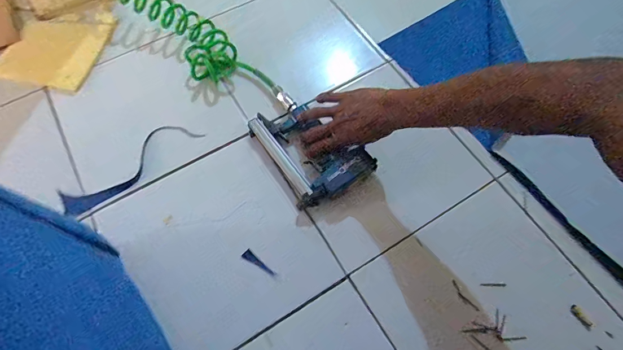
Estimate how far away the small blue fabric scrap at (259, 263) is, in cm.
53.5
